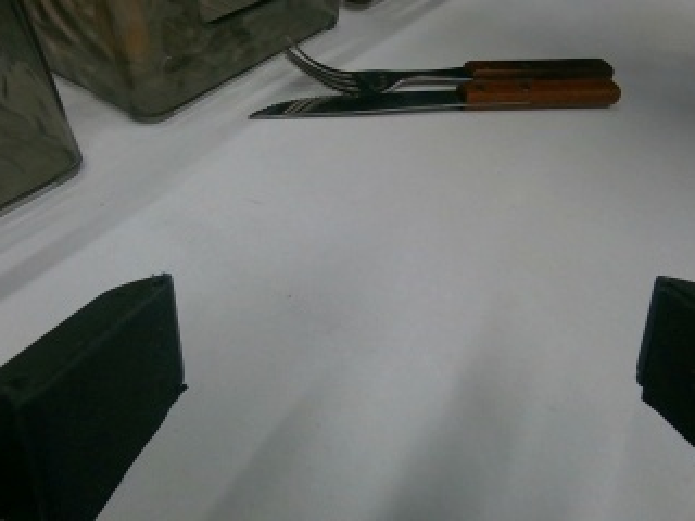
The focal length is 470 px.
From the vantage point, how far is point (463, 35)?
0.305 m

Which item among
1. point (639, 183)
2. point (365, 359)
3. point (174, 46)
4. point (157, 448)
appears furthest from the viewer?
point (639, 183)

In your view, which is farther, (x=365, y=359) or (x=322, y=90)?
(x=322, y=90)

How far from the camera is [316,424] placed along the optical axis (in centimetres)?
13.2

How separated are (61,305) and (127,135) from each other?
0.085m

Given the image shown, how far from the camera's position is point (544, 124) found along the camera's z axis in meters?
0.247

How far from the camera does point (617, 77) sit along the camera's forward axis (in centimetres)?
29.7

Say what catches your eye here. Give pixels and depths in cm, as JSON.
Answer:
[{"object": "table", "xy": [396, 218], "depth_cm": 18.8}]

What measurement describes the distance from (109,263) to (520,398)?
0.139 m

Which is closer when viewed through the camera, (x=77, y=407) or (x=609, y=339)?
(x=77, y=407)

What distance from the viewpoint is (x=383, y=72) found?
10.02 inches

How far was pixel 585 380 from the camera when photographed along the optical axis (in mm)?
150

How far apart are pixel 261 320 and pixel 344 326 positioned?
26mm

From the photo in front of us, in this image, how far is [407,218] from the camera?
0.619 ft

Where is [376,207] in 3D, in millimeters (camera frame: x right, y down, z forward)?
(12, -22, 191)

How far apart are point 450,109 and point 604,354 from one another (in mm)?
145

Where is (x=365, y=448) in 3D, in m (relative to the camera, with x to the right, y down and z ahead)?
(0.005, 0.052, 0.129)

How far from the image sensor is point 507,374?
0.486 ft
